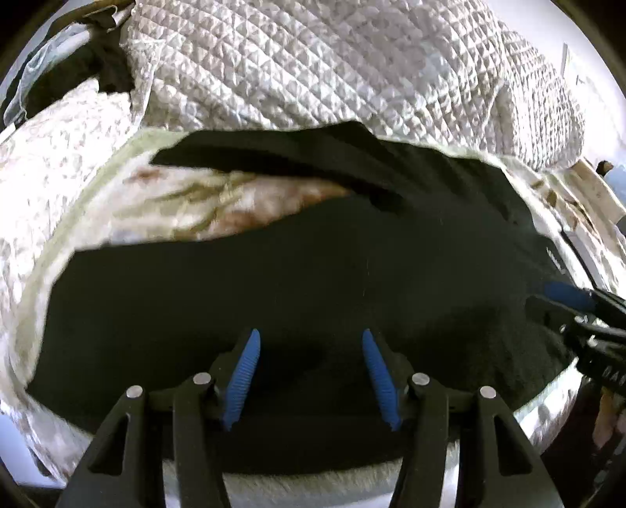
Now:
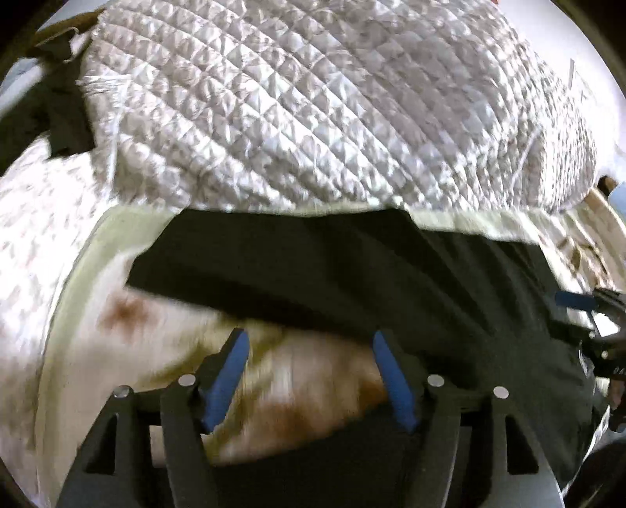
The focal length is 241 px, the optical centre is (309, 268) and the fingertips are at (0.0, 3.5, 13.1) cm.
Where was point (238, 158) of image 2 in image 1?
[240, 96]
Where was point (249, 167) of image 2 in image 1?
[248, 102]
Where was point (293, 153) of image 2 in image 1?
[280, 91]
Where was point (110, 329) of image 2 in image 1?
[131, 182]
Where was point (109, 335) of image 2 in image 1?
[130, 185]
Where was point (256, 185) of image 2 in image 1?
[253, 114]
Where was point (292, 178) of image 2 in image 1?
[280, 109]
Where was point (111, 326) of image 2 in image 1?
[133, 181]
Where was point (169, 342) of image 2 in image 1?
[175, 183]
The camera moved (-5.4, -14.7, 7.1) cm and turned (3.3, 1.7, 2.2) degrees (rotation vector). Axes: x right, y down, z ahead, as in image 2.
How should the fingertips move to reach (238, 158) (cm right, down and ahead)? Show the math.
Same point in image 1: (240, 96)
Lens distortion: too large to triangulate
Depth by eye ≈ 29.5 cm
Right of the camera ≈ -9.7 cm
Down from the camera ≈ -15.0 cm
From the fingertips = (right, down, depth) - fingertips = (-9.7, -15.0, 29.5) - (0.0, 3.5, 13.1) = (-9.7, -18.5, 16.4) cm
Between the fingers? no
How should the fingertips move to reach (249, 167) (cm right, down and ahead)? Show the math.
Same point in image 1: (248, 102)
Lens distortion: too large to triangulate
Depth by eye ≈ 30.7 cm
Right of the camera ≈ -8.3 cm
Down from the camera ≈ -14.0 cm
From the fingertips = (right, down, depth) - fingertips = (-8.3, -14.0, 30.7) - (0.0, 3.5, 13.1) = (-8.3, -17.5, 17.6) cm
Between the fingers? no
